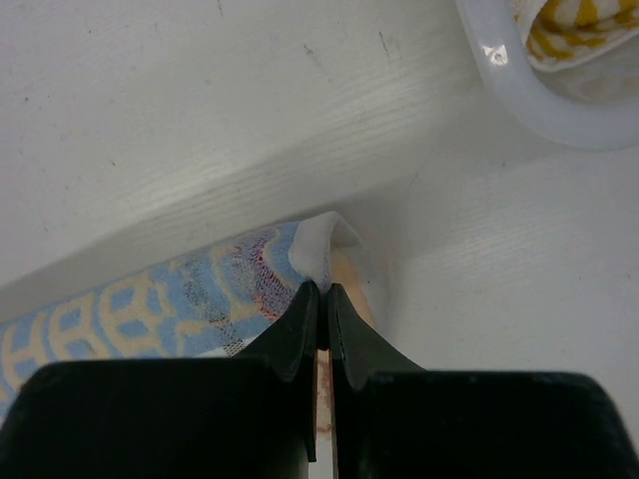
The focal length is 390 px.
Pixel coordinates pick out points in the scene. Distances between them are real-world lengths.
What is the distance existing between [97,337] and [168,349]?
52 mm

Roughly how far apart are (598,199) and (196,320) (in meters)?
0.224

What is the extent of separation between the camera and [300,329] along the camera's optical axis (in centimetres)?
9.7

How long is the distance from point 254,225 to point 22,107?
182 millimetres

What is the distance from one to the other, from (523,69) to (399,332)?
0.180 metres

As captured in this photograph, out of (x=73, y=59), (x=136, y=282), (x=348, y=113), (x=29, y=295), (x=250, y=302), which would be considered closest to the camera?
(x=250, y=302)

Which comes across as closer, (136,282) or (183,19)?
(136,282)

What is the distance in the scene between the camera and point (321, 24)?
221mm

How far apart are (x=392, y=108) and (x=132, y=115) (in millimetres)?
168

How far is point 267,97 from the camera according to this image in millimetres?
237

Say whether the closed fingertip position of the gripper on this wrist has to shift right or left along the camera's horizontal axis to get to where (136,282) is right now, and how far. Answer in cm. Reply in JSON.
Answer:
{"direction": "left", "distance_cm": 9.9}

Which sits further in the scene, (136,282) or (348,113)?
(348,113)

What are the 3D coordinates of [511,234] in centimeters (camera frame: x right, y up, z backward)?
(10.9, 0.7, -23.1)

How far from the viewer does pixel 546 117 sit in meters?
0.122

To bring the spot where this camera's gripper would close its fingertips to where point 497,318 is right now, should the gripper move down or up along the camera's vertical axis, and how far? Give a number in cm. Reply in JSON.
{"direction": "down", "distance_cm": 2.8}

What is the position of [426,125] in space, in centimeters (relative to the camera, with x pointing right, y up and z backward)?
(5.7, 6.9, -22.4)

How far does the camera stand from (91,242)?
0.937 feet

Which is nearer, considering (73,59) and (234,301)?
(234,301)

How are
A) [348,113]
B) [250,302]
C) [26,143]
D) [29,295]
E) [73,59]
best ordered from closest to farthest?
[250,302] < [348,113] < [73,59] < [26,143] < [29,295]

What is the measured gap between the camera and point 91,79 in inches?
9.99

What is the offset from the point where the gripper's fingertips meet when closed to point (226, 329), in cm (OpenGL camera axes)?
(-4.3, -1.9, -2.3)

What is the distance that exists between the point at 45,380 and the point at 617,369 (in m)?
0.298

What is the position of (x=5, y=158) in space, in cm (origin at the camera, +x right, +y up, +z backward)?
(-23.3, 6.3, -28.0)

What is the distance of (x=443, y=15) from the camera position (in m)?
0.209

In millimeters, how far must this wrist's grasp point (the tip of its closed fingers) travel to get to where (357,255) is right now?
67

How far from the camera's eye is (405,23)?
0.699 ft

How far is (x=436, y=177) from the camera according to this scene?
23.1cm
